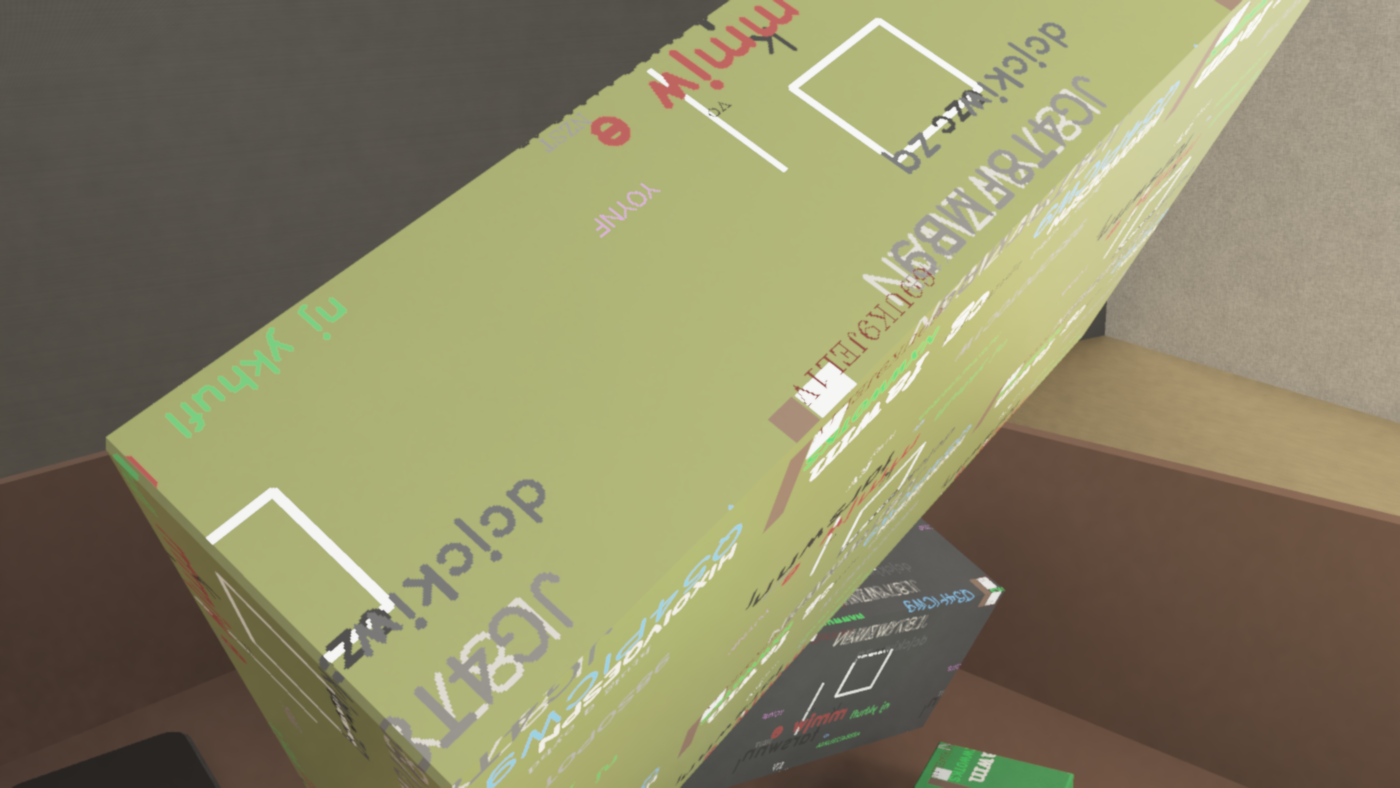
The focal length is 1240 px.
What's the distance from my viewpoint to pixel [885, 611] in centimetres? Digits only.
40.5

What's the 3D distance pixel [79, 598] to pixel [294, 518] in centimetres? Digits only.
44.5

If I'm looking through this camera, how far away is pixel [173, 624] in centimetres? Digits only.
54.7

